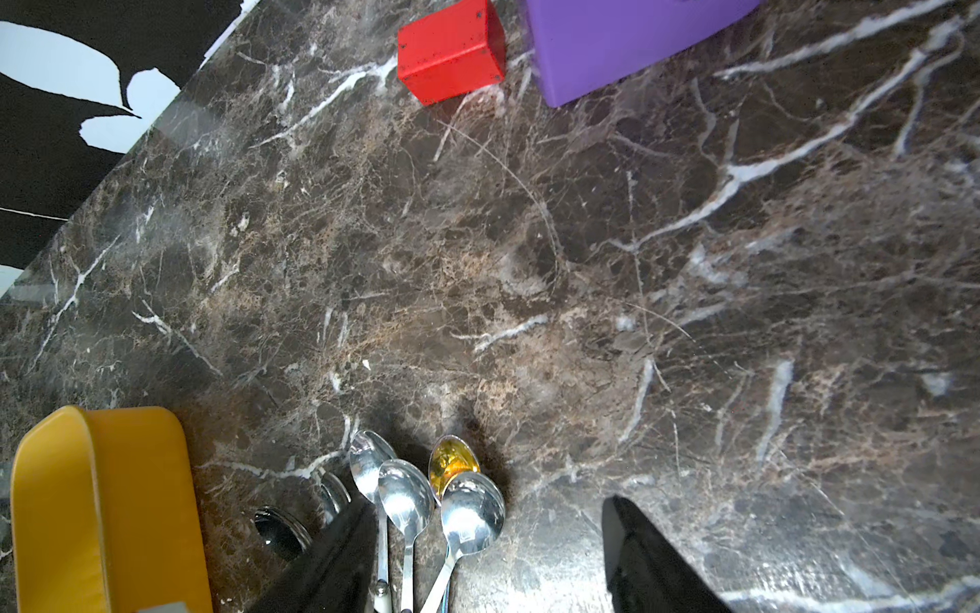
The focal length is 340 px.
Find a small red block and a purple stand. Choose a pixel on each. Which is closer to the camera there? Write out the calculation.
Small red block: pixel (451, 49), depth ≈ 19.0 cm
Purple stand: pixel (610, 42), depth ≈ 15.9 cm
Compare the depths: 15.9 < 19.0
Closer: purple stand
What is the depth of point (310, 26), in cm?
27.7
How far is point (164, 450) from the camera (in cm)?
29.5
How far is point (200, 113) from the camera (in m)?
0.333
